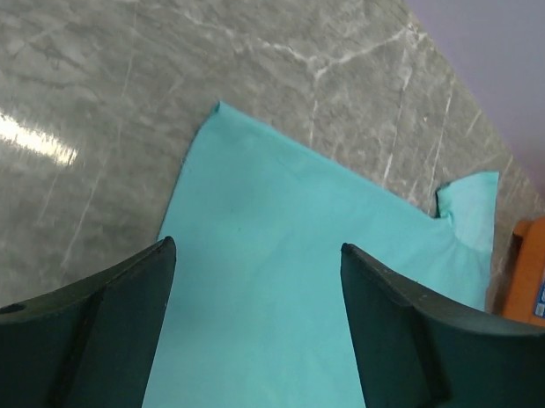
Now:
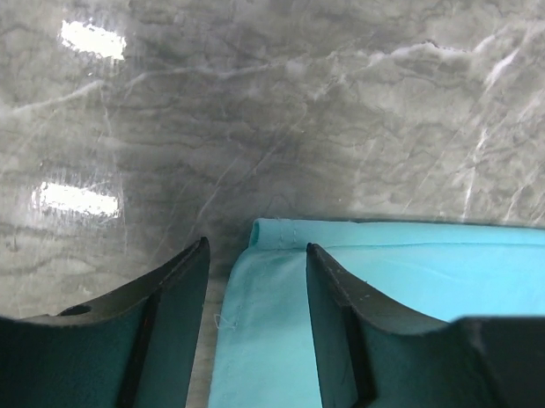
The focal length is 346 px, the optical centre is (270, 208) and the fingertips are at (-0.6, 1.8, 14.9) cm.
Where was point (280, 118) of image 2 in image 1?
[219, 54]
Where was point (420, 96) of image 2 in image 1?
[286, 71]
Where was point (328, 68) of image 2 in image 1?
[244, 40]
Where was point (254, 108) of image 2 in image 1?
[208, 44]
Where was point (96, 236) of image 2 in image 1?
[108, 81]
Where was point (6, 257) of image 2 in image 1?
[48, 71]
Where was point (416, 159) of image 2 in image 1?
[284, 104]
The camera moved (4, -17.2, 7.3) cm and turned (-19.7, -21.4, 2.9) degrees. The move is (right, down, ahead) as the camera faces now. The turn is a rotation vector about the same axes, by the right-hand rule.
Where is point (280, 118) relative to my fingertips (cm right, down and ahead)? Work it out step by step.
Match in image 1: (219, 54)
Lens distortion: small
With the camera's turn undone = (219, 54) rotated by (19.7, 21.4, -2.9) degrees = (341, -126)
Parallax in y = -126 − 118 = -244 px
Pixels from centre = -126 − 208 = -334 px
Depth = (focal length × move down − pixels from centre × move ahead) / parallax = (346 × (-17.2) − (-334) × 7.3) / (-244) = (-5951.2 − (-2438.2)) / (-244) = -3513 / (-244) = 14.4 cm
Right of the camera = (x − centre x) × depth / focal length = (280 − 270) × 14.4 / 346 = 0.4 cm
Down from the camera = (y − centre y) × depth / focal length = (118 − 208) × 14.4 / 346 = -3.7 cm
Offset = (right, down, depth) − fingertips = (0.4, -3.7, 14.4) − (-0.6, 1.8, 14.9) = (1.0, -5.5, -0.5) cm
Between the fingers? no
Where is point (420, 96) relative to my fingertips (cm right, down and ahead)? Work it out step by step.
Match in image 1: (286, 71)
Lens distortion: small
With the camera's turn undone = (286, 71) rotated by (19.7, 21.4, -2.9) degrees = (435, -128)
Parallax in y = -128 − 96 = -224 px
Pixels from centre = -128 − 208 = -336 px
Depth = (focal length × move down − pixels from centre × move ahead) / parallax = (346 × (-17.2) − (-336) × 7.3) / (-224) = (-5951.2 − (-2452.8)) / (-224) = -3498.4 / (-224) = 15.6 cm
Right of the camera = (x − centre x) × depth / focal length = (420 − 270) × 15.6 / 346 = 6.8 cm
Down from the camera = (y − centre y) × depth / focal length = (96 − 208) × 15.6 / 346 = -5.0 cm
Offset = (right, down, depth) − fingertips = (6.8, -5.0, 15.6) − (-0.6, 1.8, 14.9) = (7.4, -6.8, 0.7) cm
Between the fingers? no
